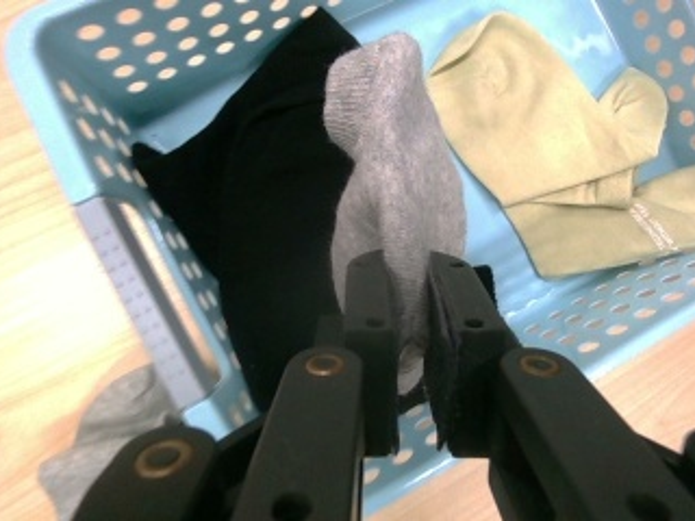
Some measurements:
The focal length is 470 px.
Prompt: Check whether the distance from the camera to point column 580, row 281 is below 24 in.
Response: Yes.

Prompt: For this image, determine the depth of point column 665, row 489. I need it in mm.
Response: 47

